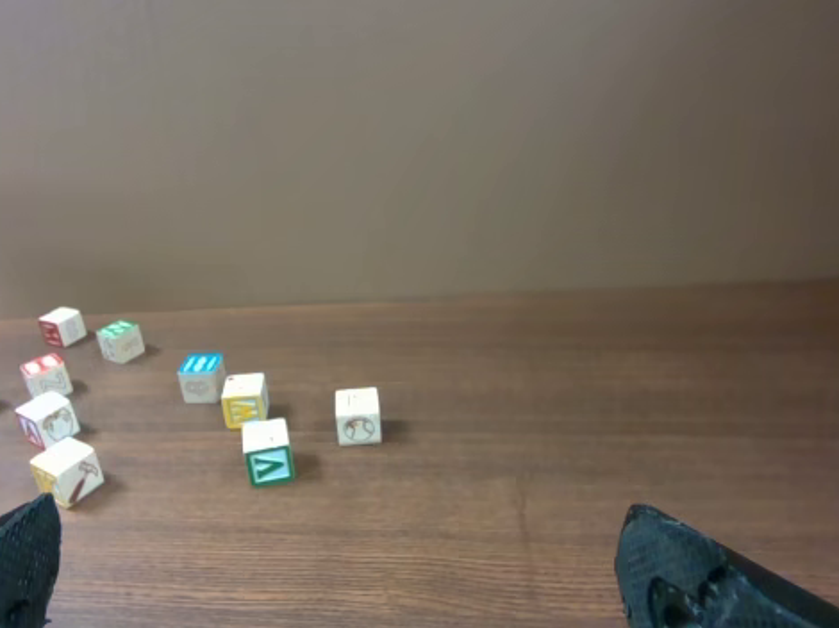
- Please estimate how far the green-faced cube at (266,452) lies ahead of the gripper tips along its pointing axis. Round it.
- 23 cm
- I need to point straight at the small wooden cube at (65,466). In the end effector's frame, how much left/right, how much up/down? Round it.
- left: 18 cm and down: 17 cm
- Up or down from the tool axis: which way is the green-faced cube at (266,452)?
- down
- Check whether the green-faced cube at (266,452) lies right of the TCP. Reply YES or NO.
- NO
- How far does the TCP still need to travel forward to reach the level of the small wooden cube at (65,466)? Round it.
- 22 cm
